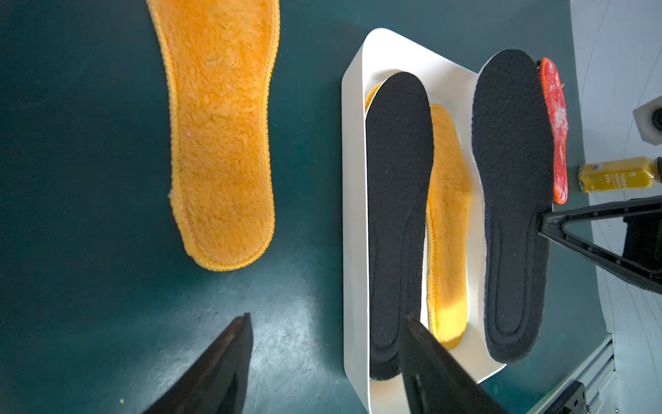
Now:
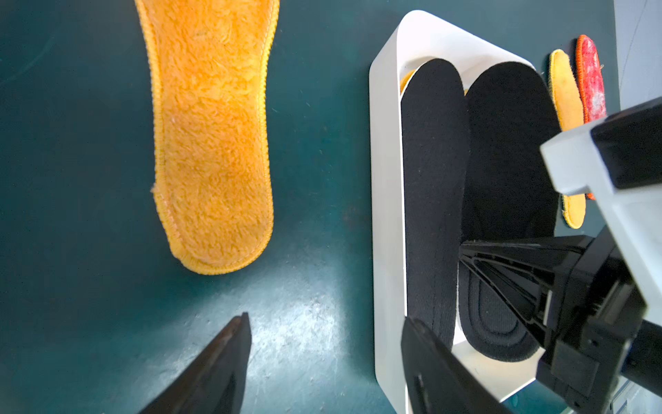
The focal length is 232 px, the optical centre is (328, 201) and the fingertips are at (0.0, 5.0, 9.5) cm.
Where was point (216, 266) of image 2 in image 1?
[224, 264]
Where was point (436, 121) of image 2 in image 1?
[402, 128]
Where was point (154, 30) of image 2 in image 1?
[172, 56]
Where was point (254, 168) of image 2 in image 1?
[258, 176]
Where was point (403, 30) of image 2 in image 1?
[369, 45]
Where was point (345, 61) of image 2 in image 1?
[320, 74]
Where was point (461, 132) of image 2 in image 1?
[427, 138]
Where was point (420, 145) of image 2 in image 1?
[387, 149]
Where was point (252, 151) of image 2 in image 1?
[256, 161]
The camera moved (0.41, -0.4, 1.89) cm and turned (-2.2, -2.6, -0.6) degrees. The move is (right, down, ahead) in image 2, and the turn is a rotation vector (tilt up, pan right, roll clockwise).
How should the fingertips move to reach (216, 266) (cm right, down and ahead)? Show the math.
Match in image 1: (224, 264)
Lens distortion: small
Corrected for the turn = (224, 264) rotated by (2.2, 2.6, 0.6) degrees = (237, 252)
Parallax in x = 237 - 216 = 21 px
Pixels from centre = 237 - 328 = -91 px
Depth = (focal length * move right - pixels from centre * move ahead) / parallax = (232 * 0.41 - (-91) * 1.89) / 21 = (95.12 - (-171.99)) / 21 = 267.11 / 21 = 12.7 cm
Right of the camera ~ -6.1 cm
Down from the camera ~ 3.4 cm
From the fingertips = (right, down, depth) - fingertips = (-6.1, 3.4, 12.7) - (0.0, 5.0, 9.5) = (-6.1, -1.6, 3.2) cm
Between the fingers? no
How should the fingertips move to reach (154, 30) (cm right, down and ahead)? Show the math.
Match in image 1: (172, 56)
Lens distortion: small
Corrected for the turn = (172, 56) rotated by (2.2, 2.6, 0.6) degrees = (185, 46)
Parallax in x = 185 - 154 = 31 px
Pixels from centre = 185 - 328 = -143 px
Depth = (focal length * move right - pixels from centre * move ahead) / parallax = (232 * 0.41 - (-143) * 1.89) / 31 = (95.12 - (-270.27)) / 31 = 365.39 / 31 = 11.8 cm
Right of the camera ~ -8.9 cm
Down from the camera ~ -8.2 cm
From the fingertips = (right, down, depth) - fingertips = (-8.9, -8.2, 11.8) - (0.0, 5.0, 9.5) = (-8.9, -13.2, 2.3) cm
Between the fingers? no
